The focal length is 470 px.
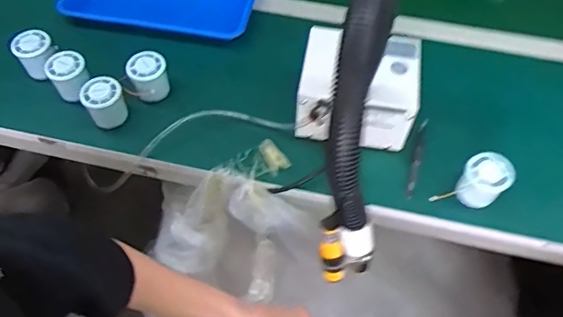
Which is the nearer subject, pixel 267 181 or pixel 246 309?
pixel 246 309

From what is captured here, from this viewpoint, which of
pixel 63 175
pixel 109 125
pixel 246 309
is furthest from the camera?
pixel 63 175

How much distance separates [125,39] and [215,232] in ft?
1.292

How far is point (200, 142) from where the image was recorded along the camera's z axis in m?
0.707

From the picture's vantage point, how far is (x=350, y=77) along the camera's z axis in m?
0.347

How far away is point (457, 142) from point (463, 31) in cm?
26.9

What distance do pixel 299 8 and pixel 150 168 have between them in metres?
0.434

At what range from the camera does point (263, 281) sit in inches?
27.54

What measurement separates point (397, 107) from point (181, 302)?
1.184 ft

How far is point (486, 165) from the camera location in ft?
2.020

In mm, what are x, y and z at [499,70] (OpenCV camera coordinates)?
(352, -142, 758)

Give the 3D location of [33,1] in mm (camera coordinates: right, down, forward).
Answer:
(-468, -298, 887)

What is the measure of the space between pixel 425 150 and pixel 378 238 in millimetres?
206

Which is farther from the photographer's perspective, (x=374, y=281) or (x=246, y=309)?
(x=374, y=281)

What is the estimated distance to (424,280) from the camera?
844mm

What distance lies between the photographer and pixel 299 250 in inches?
29.94

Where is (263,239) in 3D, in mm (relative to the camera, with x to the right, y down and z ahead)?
(-26, 119, 689)

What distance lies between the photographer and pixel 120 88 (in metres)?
0.692

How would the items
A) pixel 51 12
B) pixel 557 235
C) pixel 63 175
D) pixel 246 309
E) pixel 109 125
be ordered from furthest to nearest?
pixel 63 175 > pixel 51 12 > pixel 109 125 > pixel 557 235 > pixel 246 309

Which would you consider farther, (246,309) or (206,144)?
(206,144)

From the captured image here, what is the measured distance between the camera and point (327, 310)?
2.788ft

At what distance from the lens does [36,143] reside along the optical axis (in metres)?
0.735

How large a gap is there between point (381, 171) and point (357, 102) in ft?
1.169
